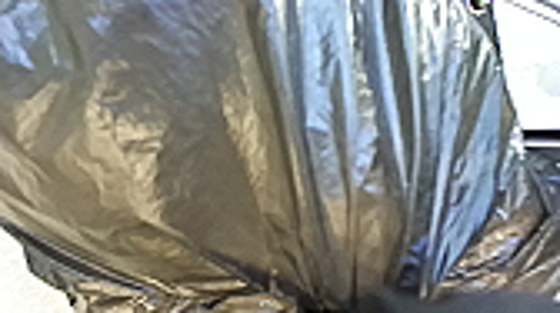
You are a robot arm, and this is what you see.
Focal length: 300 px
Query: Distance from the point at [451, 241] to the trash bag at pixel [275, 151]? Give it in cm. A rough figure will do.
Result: Approximately 9 cm.
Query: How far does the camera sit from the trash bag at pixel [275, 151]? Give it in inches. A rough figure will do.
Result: About 5 in.
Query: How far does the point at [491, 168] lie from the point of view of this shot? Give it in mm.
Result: 139 mm from the camera.
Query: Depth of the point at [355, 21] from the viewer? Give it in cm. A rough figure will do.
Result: 13 cm from the camera.
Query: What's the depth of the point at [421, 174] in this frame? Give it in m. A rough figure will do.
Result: Depth: 0.13 m.
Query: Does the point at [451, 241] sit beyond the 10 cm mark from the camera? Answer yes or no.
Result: Yes.
